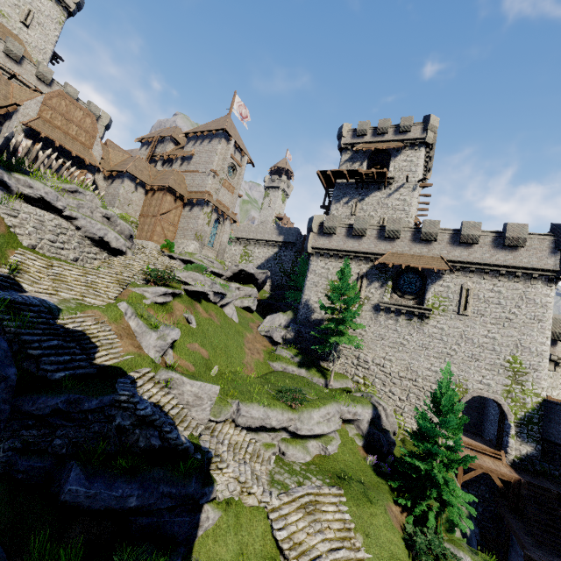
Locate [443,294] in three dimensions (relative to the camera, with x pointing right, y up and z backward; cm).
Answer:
(1378, -115, -2377)

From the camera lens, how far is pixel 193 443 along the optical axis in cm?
1155

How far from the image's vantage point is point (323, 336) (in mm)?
23781

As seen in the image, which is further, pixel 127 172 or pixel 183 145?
pixel 183 145

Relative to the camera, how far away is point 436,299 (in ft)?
78.3

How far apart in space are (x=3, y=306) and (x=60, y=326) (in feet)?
8.13

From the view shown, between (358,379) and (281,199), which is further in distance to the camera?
(281,199)

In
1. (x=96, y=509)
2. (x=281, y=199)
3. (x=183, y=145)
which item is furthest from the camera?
(x=281, y=199)

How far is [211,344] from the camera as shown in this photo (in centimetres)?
1977

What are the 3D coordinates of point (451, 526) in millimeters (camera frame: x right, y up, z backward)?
(8367, -12005, -13695)

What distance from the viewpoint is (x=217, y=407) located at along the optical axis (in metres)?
14.5

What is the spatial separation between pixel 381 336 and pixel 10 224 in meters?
27.0

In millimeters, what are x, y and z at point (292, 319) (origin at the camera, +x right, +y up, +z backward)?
(1219, -4018, -28891)

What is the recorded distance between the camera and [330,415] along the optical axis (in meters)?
17.1

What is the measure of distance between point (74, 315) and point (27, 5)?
49063 millimetres

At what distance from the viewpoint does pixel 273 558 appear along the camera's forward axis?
10.4 meters

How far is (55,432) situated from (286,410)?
10.8 m

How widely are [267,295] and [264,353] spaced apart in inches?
725

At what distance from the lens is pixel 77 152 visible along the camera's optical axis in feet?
82.2

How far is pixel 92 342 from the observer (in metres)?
12.4

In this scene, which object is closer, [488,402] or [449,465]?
[449,465]

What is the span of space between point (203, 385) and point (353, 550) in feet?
30.9

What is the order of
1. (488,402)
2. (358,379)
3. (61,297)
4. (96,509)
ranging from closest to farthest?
(96,509) < (61,297) < (358,379) < (488,402)
